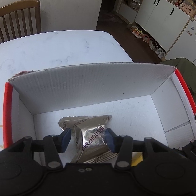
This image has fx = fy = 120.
<question>Tell me how far into the scene the table at pixel <44, 49> sits, measured from the camera. Use cm.</question>
<answer>~28.0 centimetres</answer>
<question>Find which of the surface at <165, 20> and the crumpled silver foil packet at pixel <91, 138> lies farther from the camera.</question>
<answer>the surface at <165, 20></answer>
<question>So how far away from us is the wooden chair at pixel <11, 22> in this picture? Use cm.</question>
<answer>~56.7 centimetres</answer>
<question>How far would I have to move to get from the crumpled silver foil packet at pixel <91, 138> to the white cardboard box at pixel <91, 84> in a straight line? Use cm.</question>
<answer>~7.7 centimetres</answer>
<question>Need to know how much deeper the surface at <124, 31> is than the white cardboard box at pixel <91, 84>. Use cm.</question>
<answer>~172.3 centimetres</answer>
<question>Which lies at a shorter distance from the camera: the surface at <103, 139> or the surface at <92, 62>?</question>
<answer>the surface at <103, 139></answer>
